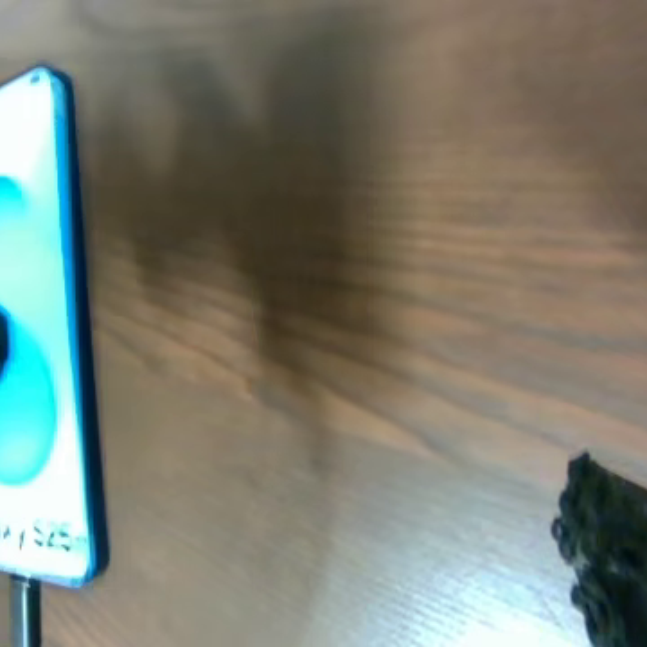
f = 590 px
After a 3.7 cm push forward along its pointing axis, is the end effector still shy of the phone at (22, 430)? yes
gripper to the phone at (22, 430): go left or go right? Left, as far as I can tell.
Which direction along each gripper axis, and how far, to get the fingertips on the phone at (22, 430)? You'd move 7.0 cm left, 3.5 cm down and 7.8 cm forward.
